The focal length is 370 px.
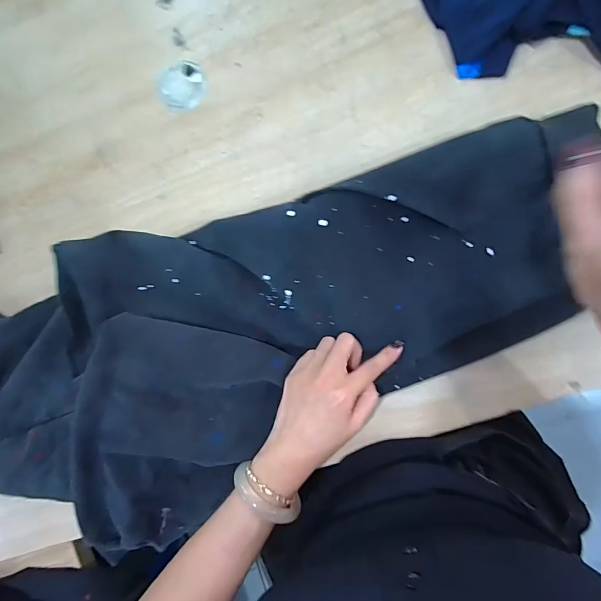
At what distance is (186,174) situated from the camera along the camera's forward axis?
46.8cm

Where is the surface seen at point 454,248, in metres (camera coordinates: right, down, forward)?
(0.155, -0.053, 0.376)

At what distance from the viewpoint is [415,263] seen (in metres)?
0.38

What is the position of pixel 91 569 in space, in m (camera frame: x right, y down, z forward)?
(-0.293, 0.376, 0.523)

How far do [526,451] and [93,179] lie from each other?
61.6cm

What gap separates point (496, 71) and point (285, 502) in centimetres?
49.3

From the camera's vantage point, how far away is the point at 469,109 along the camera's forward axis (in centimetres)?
41.1

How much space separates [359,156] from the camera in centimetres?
43.1

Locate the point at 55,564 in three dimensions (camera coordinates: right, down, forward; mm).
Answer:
(-331, 357, 504)

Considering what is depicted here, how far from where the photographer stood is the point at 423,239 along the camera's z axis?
37.4cm

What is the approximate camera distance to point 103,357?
36.1 centimetres

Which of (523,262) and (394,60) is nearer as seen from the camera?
(523,262)

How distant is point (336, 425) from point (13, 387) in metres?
0.40

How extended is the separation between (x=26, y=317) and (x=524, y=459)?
0.59 metres

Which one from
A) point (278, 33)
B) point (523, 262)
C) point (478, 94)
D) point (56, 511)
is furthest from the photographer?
point (56, 511)

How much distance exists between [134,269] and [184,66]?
270 millimetres

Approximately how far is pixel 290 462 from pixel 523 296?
0.901 ft

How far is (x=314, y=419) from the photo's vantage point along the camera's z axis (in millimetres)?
339

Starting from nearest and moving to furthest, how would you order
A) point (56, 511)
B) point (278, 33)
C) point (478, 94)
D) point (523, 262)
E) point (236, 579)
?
point (236, 579)
point (523, 262)
point (478, 94)
point (278, 33)
point (56, 511)

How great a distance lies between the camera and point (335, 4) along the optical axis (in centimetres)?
45.0

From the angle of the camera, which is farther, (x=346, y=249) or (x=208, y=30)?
(x=208, y=30)

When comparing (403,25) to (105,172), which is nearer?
(403,25)

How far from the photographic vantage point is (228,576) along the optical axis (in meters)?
0.31
